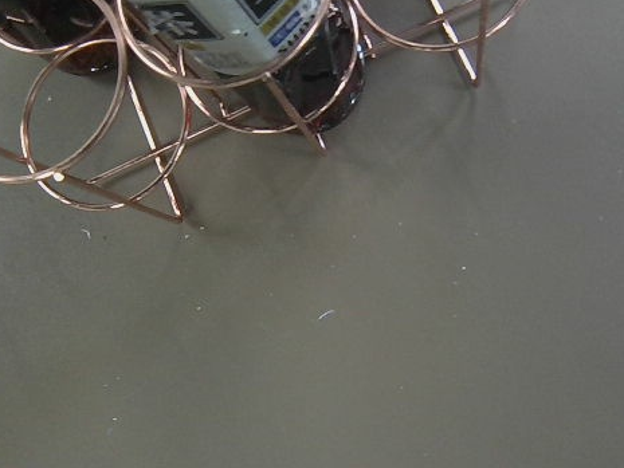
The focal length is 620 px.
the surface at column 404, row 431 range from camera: 31.5 centimeters
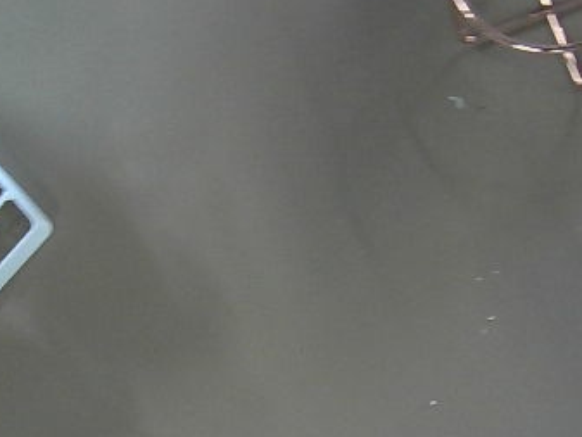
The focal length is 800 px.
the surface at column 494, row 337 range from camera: 36.8 centimeters
